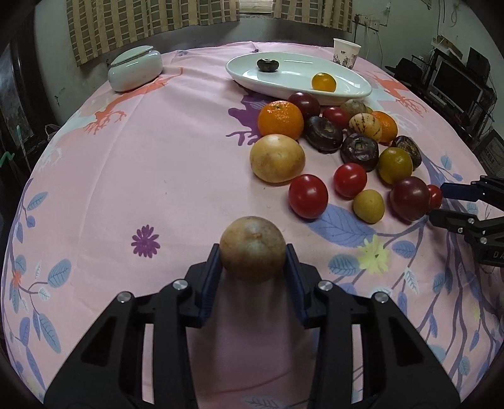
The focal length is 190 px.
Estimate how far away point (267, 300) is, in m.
0.11
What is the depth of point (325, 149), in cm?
18.0
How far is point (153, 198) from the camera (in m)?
0.15
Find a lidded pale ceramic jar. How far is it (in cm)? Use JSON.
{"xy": [135, 68], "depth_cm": 28.4}
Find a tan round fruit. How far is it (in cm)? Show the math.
Location: (253, 247)
Opposite edges: (220, 249), (285, 249)
Span in the image = 285 − 220 = 65 px
Actual span ≈ 3.6 cm
Distance = focal length × actual span / span in the image = 190 × 3.6 / 65 = 10.5 cm
